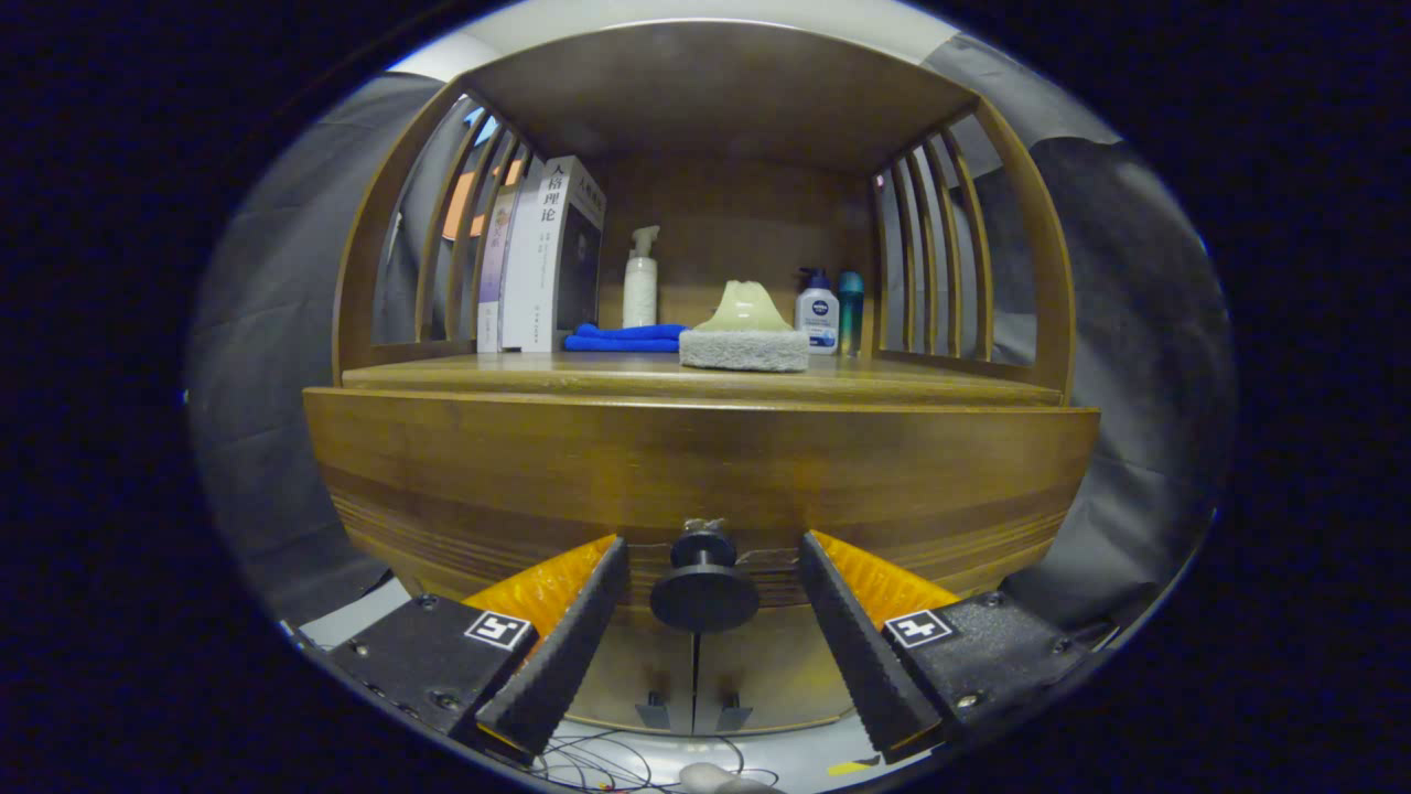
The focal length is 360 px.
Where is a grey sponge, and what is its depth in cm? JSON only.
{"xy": [766, 351], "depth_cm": 17.5}
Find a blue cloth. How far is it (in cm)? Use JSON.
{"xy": [654, 338], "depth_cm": 35.4}
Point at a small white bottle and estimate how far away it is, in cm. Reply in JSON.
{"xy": [639, 279], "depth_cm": 43.3}
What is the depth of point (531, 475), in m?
0.14
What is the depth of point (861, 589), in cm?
9.7
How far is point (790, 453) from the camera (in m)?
0.14
